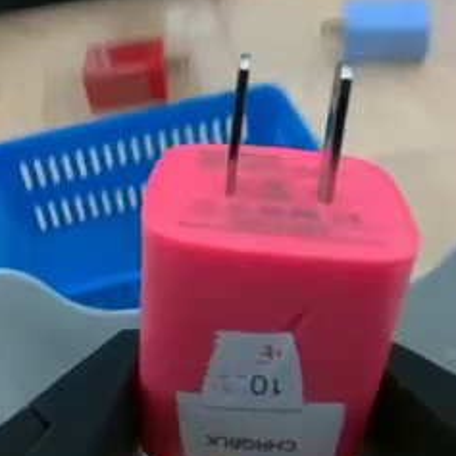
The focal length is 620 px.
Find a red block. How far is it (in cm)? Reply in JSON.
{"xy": [126, 64], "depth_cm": 40.2}
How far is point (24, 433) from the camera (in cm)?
6.7
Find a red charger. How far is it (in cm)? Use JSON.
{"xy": [279, 224], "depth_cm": 7.2}
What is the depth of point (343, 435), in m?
0.08
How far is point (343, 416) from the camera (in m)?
0.08
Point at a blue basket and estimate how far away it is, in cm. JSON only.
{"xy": [56, 185], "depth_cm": 30.8}
